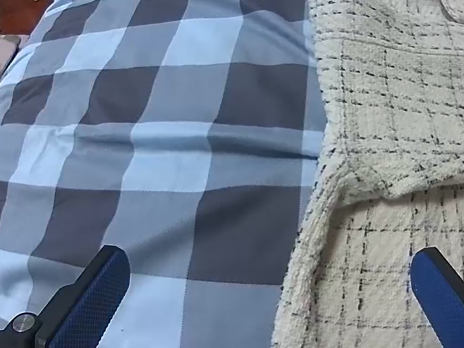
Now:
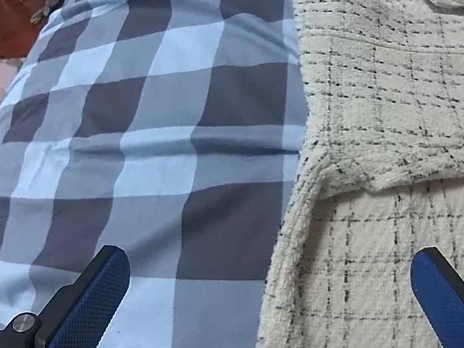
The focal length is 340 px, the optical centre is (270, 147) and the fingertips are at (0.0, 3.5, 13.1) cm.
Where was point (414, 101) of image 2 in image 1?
[424, 110]
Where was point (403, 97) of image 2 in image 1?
[414, 105]
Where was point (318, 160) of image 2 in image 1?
[336, 168]
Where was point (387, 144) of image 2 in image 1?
[402, 152]
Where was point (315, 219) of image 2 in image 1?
[333, 227]
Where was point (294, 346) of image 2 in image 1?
out of view
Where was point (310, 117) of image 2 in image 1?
[327, 124]
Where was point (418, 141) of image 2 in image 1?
[431, 149]
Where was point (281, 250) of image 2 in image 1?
[298, 257]
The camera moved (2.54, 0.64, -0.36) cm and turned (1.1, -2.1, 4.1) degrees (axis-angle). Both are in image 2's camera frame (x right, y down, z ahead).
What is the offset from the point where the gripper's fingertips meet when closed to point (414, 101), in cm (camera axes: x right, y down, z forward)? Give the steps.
Match in image 1: (424, 110)
Lens distortion: too large to triangulate
Depth ≈ 26.1 cm
Right of the camera ≈ 11.8 cm
Down from the camera ≈ -3.8 cm
From the fingertips = (right, down, depth) − fingertips = (11.8, -3.8, 26.1) − (0.0, 3.5, 13.1) = (11.8, -7.3, 13.0) cm
Between the fingers? no
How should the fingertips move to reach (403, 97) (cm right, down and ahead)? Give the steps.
Match in image 1: (414, 105)
Lens distortion: too large to triangulate
Depth ≈ 26.3 cm
Right of the camera ≈ 11.0 cm
Down from the camera ≈ -4.1 cm
From the fingertips = (right, down, depth) − fingertips = (11.0, -4.1, 26.3) − (0.0, 3.5, 13.1) = (11.0, -7.6, 13.2) cm
Between the fingers? no
